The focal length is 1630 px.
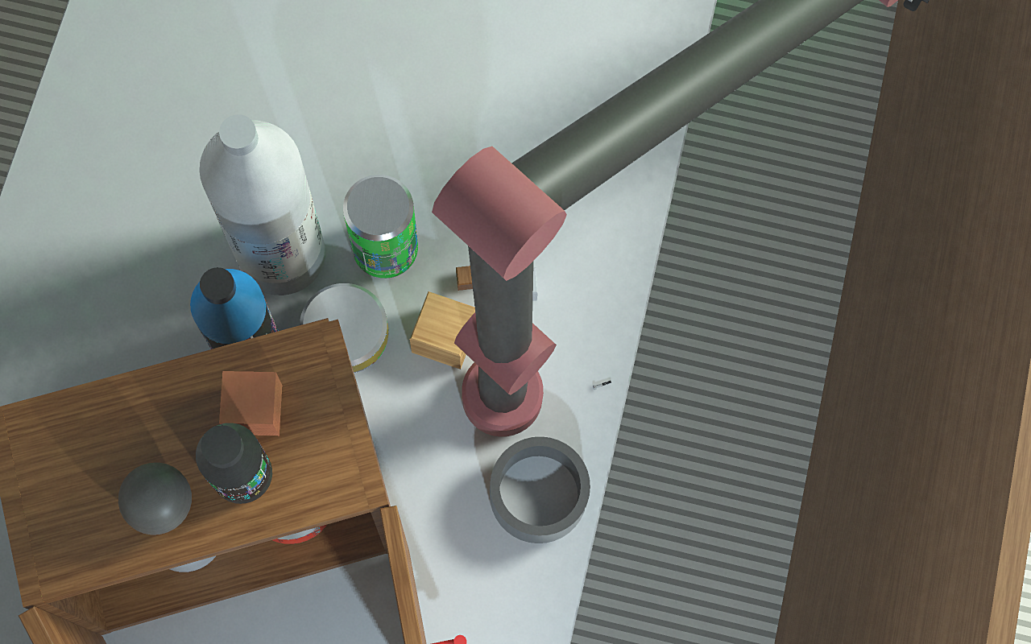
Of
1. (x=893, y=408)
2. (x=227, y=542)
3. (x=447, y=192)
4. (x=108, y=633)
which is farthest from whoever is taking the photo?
(x=893, y=408)

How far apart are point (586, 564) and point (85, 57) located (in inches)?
28.86

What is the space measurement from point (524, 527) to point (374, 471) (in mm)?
238

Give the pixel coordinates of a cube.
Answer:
[440,329]

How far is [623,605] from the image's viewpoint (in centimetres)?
221.3

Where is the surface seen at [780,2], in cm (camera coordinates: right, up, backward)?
(19.9, 24.1, -123.1)

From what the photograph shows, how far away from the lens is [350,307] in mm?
1586

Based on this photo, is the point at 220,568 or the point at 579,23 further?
the point at 579,23

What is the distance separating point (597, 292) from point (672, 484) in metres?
0.692

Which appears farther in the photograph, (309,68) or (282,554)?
(309,68)

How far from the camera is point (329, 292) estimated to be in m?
1.590

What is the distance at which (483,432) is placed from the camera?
1589 mm

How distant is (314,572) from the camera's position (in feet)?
5.053

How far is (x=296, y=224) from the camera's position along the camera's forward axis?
4.822 feet

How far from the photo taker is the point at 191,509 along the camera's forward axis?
131.3cm

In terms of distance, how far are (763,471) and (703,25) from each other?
0.772 meters

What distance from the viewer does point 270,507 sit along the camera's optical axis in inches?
51.75

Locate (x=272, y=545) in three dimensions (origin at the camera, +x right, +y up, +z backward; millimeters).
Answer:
(-229, -211, -1538)

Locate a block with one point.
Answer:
(464, 278)
